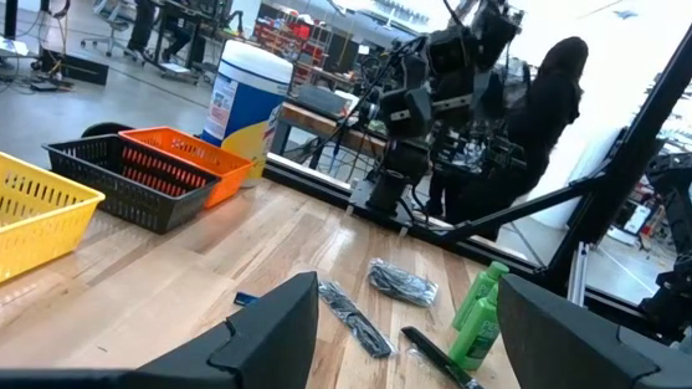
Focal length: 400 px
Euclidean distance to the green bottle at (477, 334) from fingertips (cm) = 33.9
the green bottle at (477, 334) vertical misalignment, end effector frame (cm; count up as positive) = -19.2
